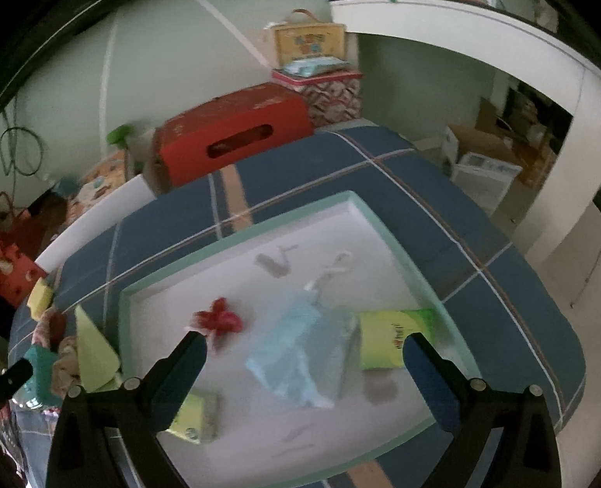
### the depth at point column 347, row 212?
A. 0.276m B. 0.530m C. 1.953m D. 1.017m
A

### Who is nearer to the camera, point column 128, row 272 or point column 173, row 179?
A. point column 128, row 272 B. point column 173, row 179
A

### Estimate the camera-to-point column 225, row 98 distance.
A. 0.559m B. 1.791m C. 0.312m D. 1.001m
A

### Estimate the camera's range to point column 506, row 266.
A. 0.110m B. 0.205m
B

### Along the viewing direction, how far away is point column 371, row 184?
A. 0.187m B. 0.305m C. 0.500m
B

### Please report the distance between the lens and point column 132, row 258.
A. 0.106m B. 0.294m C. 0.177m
B

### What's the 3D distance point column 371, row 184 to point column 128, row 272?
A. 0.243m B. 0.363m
B

